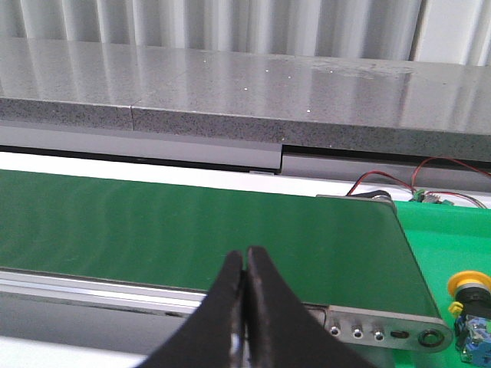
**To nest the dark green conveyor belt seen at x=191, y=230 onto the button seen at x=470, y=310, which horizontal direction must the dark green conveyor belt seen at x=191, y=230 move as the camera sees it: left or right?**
right

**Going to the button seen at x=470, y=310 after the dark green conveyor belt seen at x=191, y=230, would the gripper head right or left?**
right

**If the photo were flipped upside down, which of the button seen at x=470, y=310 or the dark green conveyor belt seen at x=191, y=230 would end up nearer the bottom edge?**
the dark green conveyor belt

